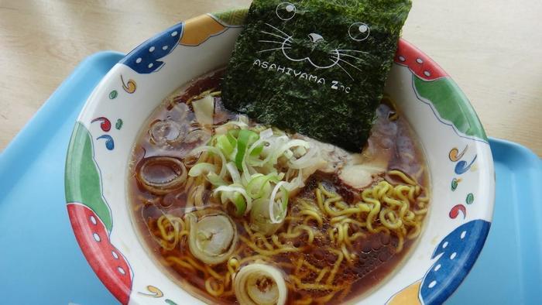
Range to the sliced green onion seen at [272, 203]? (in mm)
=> 291
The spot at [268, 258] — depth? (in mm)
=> 291
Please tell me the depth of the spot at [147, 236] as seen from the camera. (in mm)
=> 293
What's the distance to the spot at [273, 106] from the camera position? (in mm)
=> 330
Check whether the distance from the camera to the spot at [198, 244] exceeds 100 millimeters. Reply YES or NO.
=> YES
